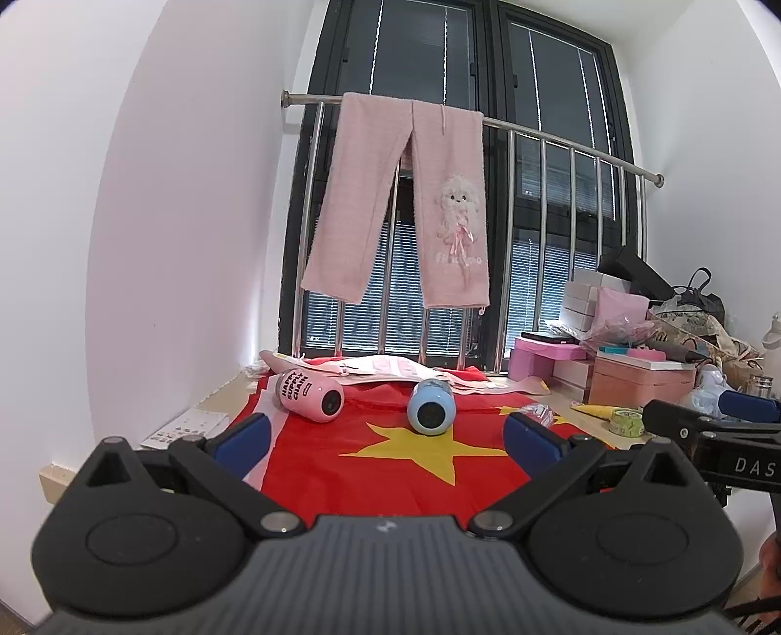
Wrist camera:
**Question:** will need to grip the light blue cylindrical cup, how wide is it
(Unit: mm) Digits only.
**Answer:** 80

**Question:** Can you estimate how far the red flag cloth at (x=361, y=464) is from the light blue cylindrical cup at (x=432, y=404), in mm? Digits only.
**Answer:** 173

**Question:** quick check: the red flag cloth at (x=361, y=464) or the light blue cylindrical cup closer to cam?
**Answer:** red flag cloth

